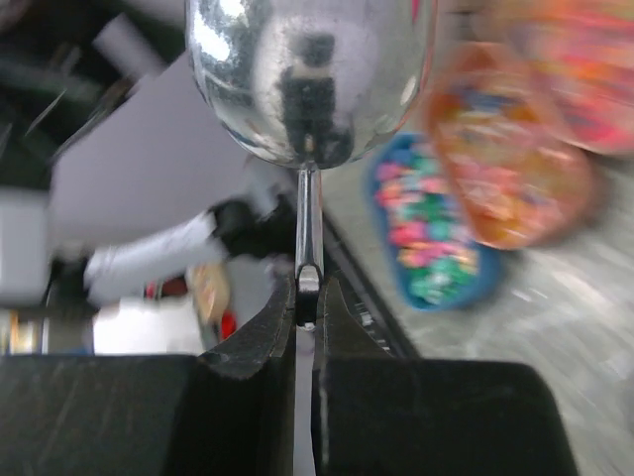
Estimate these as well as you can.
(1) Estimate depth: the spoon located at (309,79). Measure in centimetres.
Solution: 10.0 centimeters
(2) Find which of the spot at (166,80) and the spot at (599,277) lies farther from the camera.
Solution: the spot at (166,80)
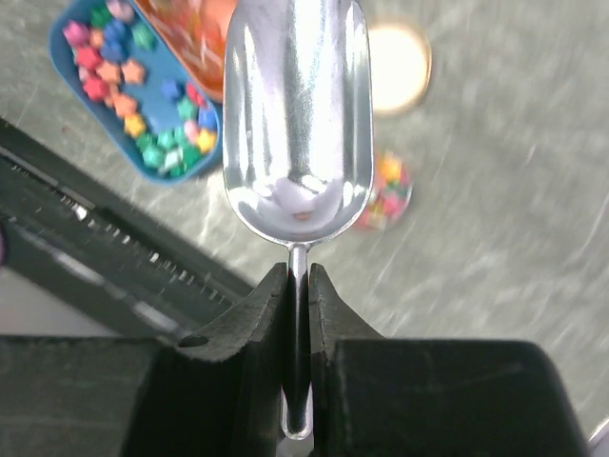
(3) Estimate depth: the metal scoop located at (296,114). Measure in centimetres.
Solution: 12.9 centimeters
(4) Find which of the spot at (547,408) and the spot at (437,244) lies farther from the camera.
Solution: the spot at (437,244)
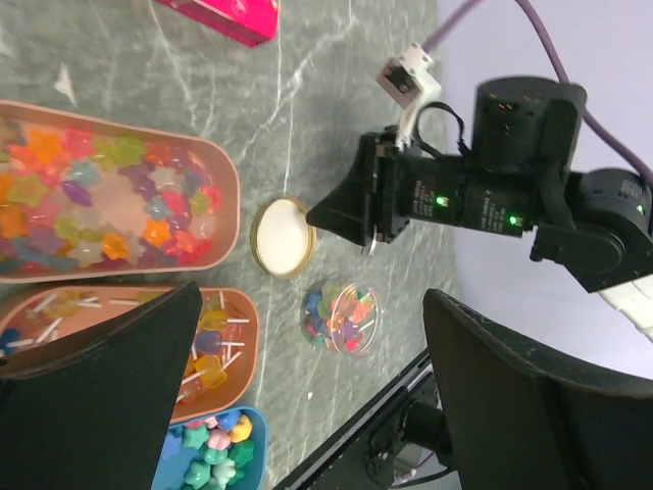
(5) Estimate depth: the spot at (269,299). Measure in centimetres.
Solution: 42.1 centimeters
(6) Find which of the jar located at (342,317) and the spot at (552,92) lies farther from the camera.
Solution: the jar located at (342,317)
